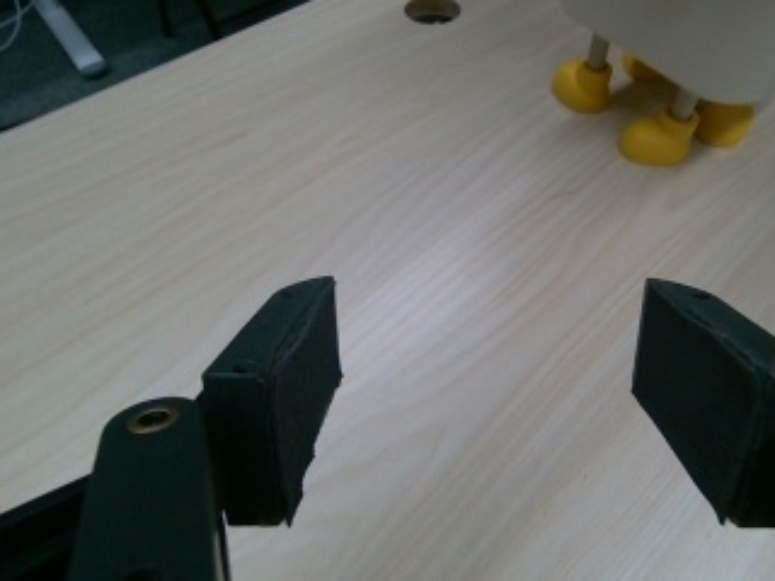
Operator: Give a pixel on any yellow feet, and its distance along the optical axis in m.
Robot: [659, 134], 0.342 m
